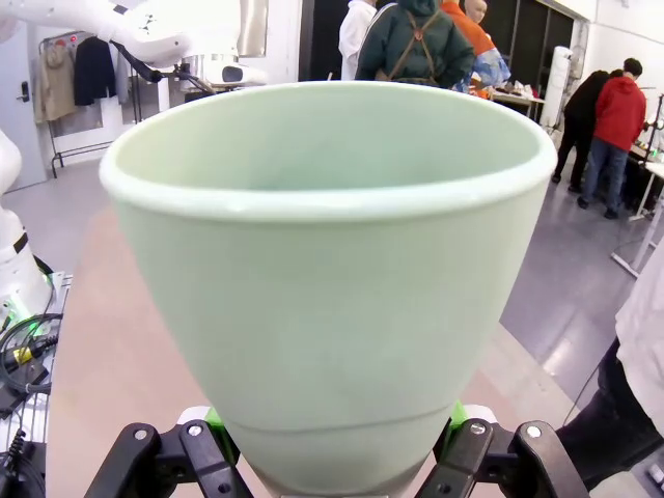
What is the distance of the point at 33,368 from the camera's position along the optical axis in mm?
547

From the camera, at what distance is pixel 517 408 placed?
138.8cm

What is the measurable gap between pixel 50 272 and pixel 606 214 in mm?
4319

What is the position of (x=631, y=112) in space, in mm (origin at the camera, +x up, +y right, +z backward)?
(1395, 2736, -2489)

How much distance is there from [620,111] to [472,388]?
11.778ft

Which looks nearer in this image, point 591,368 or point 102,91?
point 591,368

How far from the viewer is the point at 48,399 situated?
1.696 ft

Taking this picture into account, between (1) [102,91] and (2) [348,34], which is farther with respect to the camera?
(1) [102,91]

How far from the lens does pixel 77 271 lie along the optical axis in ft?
2.007

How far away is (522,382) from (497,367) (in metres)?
0.139

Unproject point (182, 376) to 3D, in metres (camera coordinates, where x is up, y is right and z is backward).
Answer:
(-0.148, -0.202, -0.455)

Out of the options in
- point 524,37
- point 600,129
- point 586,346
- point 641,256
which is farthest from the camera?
point 524,37

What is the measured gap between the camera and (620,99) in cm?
250.4

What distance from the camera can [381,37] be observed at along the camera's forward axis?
152.1 centimetres

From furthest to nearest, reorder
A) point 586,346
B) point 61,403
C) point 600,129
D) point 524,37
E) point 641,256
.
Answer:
point 524,37 → point 600,129 → point 641,256 → point 586,346 → point 61,403

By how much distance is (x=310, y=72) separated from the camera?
3690 millimetres

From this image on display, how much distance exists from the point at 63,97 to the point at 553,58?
639.5 cm

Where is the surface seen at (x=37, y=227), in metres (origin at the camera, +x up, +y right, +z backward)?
(0.270, -2.222, -2.188)

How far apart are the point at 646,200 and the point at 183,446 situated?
478.2cm

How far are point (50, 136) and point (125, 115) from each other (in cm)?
85.6

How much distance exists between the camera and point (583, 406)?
1.375 metres

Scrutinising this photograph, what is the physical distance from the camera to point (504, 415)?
0.428 m

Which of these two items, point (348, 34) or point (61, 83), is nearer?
point (348, 34)
